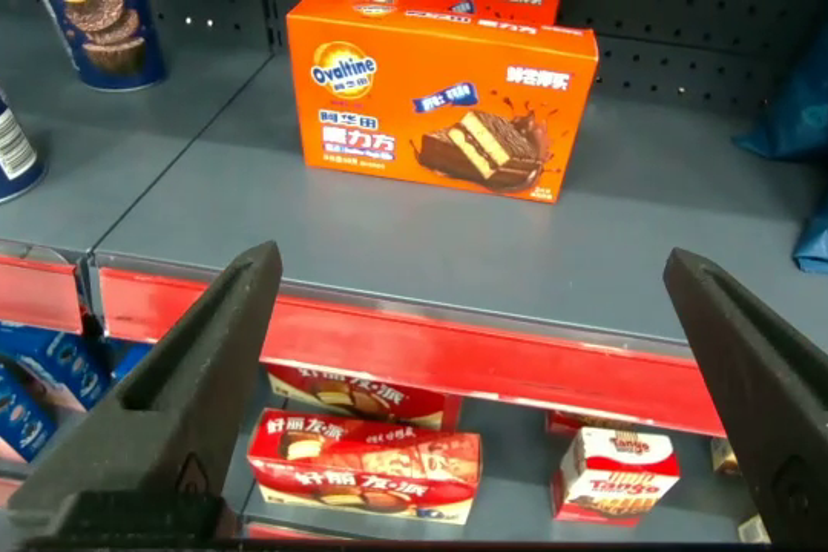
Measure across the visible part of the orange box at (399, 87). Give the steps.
Actual size ≈ 17.0 cm
Opposite edges: (293, 71), (581, 116)
Size in the image = sqrt((581 - 293)^2 + (116 - 71)^2) = 291 px
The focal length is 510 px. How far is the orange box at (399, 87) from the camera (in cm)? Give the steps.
Distance = focal length * actual size / size in the image = 510 * 17.0 / 291 = 29.8 cm
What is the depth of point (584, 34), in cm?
28.8
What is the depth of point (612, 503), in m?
0.556
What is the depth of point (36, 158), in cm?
31.2
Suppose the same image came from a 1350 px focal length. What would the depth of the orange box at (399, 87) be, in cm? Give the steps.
Distance = focal length * actual size / size in the image = 1350 * 17.0 / 291 = 78.9 cm
